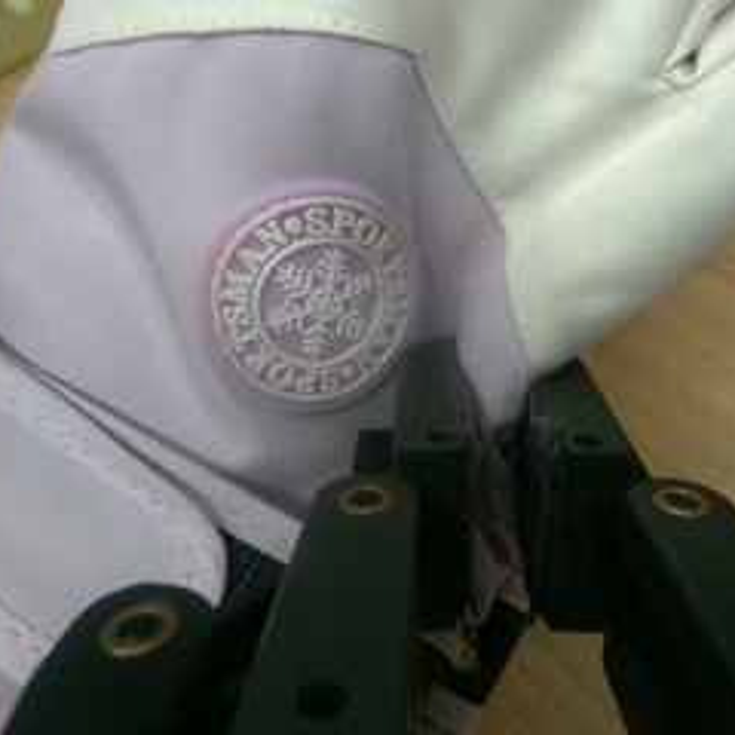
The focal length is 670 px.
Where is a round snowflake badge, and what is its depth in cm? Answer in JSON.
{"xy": [310, 298], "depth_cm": 8.7}
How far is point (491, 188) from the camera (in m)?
0.09
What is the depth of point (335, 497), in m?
0.07
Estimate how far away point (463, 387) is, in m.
0.09
